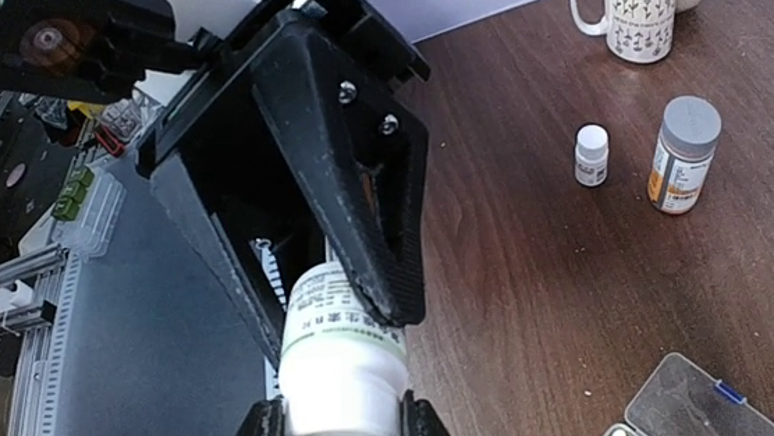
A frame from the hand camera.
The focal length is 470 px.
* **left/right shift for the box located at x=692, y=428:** 27.5cm to the right.
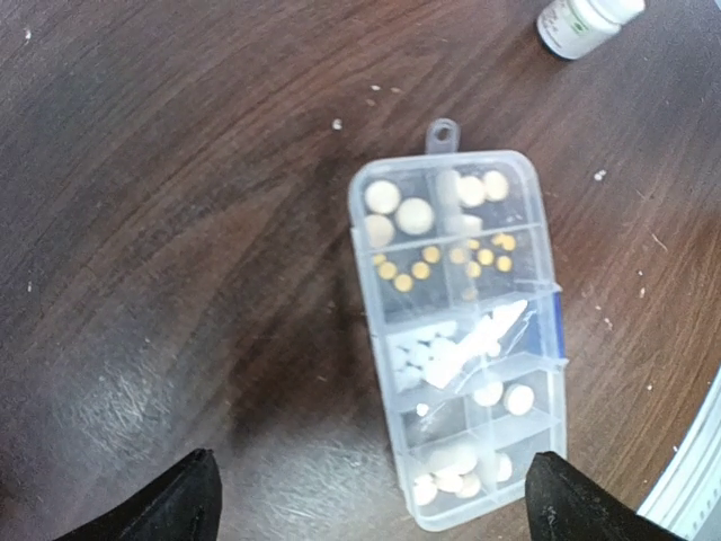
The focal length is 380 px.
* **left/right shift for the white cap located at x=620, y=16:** 10.4cm to the right.
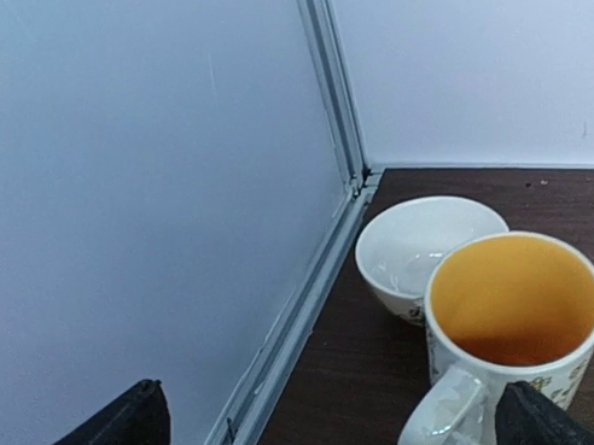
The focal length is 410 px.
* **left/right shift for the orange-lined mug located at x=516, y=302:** 10.7cm to the right.
